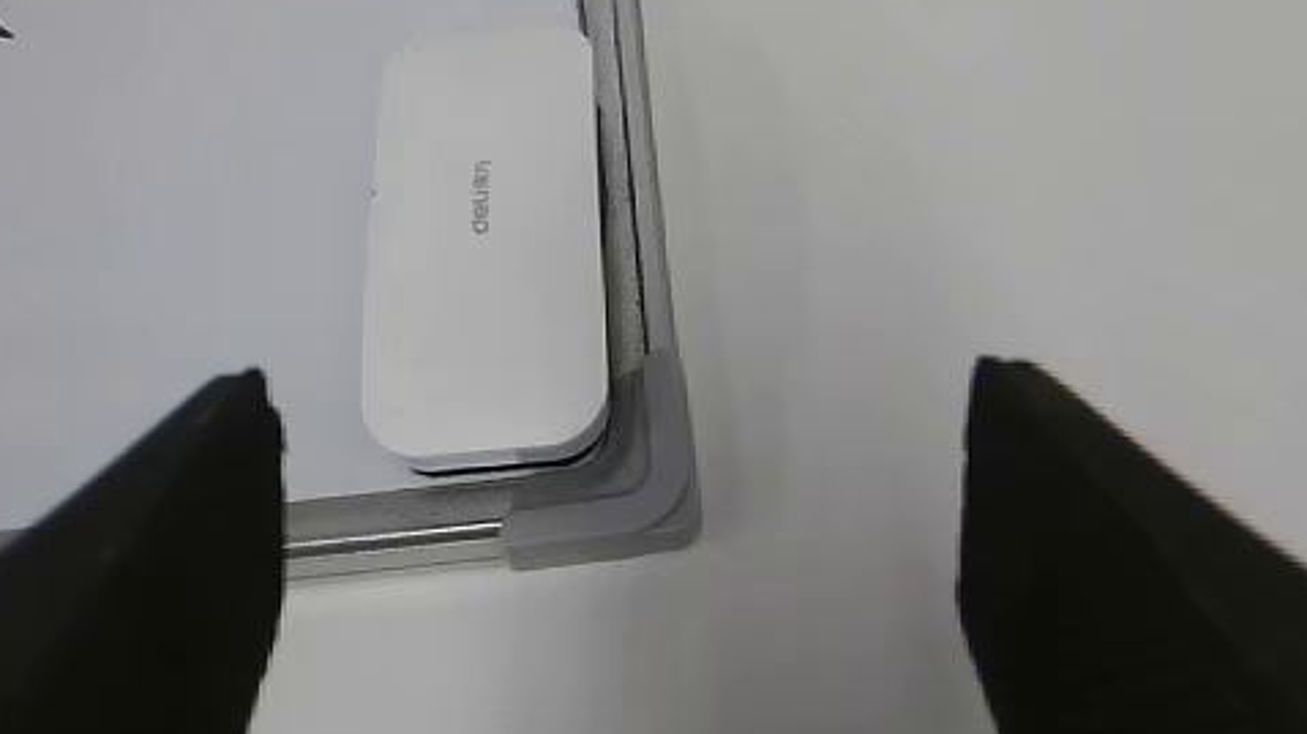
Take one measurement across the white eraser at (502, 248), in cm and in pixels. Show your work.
Physical size ≈ 6.0 cm
Edges: (370, 255), (602, 244)
Size in the image = √((602 - 370)² + (255 - 244)²) = 232 px
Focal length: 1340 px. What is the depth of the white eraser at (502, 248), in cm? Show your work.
Depth = focal length · physical size / size in the image = 1340 · 6.0 / 232 = 34.7 cm
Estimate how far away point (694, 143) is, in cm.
39.2
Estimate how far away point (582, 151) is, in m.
0.36
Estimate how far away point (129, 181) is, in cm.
39.5
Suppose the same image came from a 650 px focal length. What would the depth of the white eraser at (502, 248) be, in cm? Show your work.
Depth = focal length · physical size / size in the image = 650 · 6.0 / 232 = 16.8 cm
